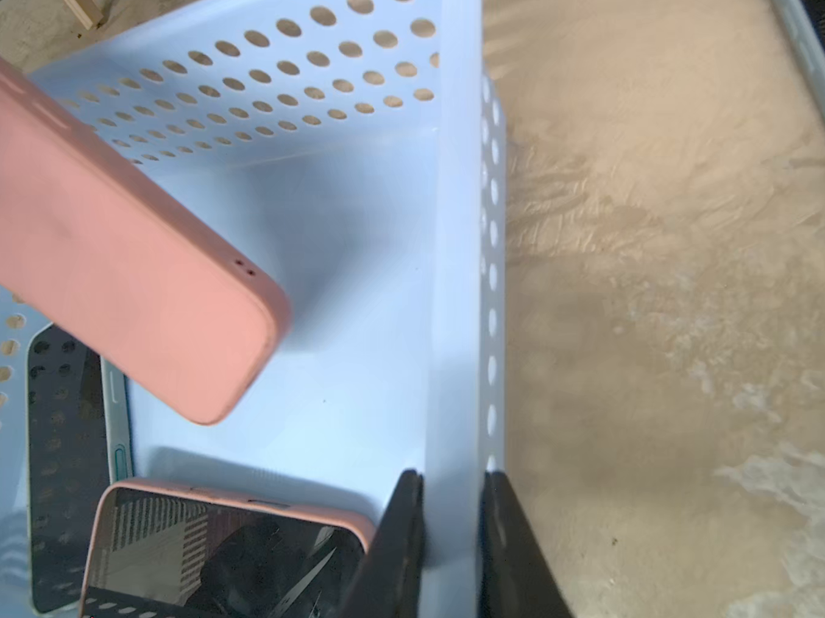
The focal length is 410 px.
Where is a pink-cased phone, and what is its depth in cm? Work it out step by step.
Pixel: (3, 178)
Opposite edges: (14, 291), (114, 151)
Size in pixels = sqrt((114 - 14)^2 + (291 - 151)^2) = 172 px
Real size: about 6.1 cm
Depth = focal length * real size / size in pixels = 410 * 6.1 / 172 = 14.5 cm
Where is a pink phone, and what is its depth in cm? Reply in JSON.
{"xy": [198, 558], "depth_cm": 17.2}
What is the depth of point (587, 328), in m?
0.15
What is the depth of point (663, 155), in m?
0.15
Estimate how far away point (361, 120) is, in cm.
19.0
